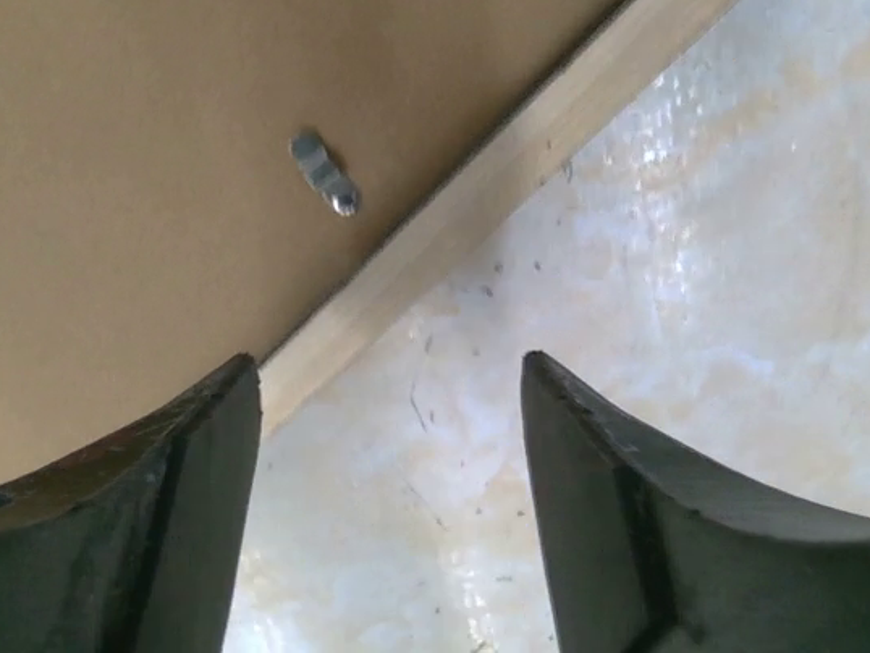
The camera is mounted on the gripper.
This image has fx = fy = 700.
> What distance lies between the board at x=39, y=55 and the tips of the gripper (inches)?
~4.7 in.
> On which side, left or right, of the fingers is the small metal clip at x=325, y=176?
Left.
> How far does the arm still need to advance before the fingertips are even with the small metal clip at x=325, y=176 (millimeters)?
~52 mm.
